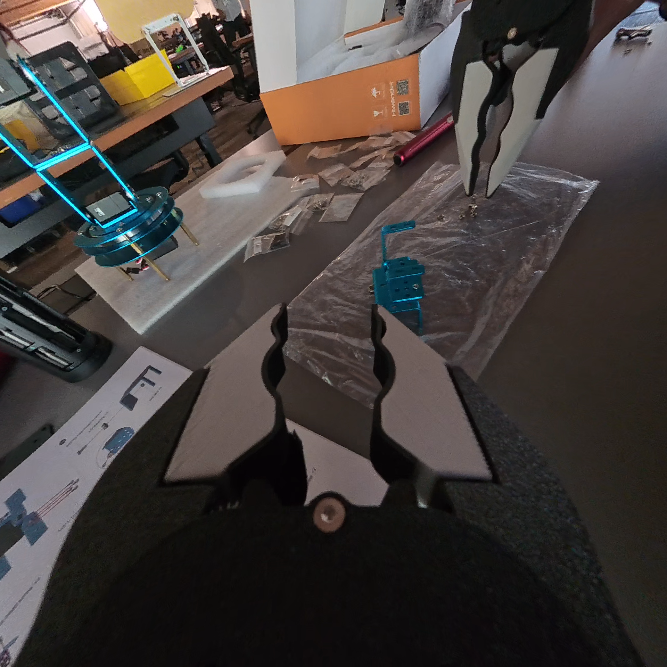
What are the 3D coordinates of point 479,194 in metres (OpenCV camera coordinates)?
(0.155, -0.147, 0.296)

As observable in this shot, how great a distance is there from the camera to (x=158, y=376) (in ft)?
0.868

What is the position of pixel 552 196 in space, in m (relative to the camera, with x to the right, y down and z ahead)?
(0.206, -0.129, 0.264)

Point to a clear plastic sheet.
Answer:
(480, 274)

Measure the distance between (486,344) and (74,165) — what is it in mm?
1231

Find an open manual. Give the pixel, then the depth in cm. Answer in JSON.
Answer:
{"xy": [90, 433], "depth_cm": 24.5}

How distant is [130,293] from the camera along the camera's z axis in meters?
0.364

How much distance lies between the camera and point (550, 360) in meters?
0.178

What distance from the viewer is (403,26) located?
51.6 cm

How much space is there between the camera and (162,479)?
61 millimetres

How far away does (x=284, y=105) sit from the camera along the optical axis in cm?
48.9

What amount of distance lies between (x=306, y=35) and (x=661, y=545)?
2.590 feet

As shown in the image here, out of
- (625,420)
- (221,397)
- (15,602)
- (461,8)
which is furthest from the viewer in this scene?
(461,8)

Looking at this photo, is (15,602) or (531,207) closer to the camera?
(15,602)

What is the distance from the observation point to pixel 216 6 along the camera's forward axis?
11.362 feet

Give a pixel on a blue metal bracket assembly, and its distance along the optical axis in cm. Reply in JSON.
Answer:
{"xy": [397, 285], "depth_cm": 20.8}

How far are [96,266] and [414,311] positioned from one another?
1.633 feet

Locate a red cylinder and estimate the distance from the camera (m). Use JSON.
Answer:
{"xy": [426, 139], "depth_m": 0.375}

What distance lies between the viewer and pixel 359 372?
210 millimetres

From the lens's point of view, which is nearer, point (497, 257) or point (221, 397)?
point (221, 397)

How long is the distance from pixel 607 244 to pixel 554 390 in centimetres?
14.0
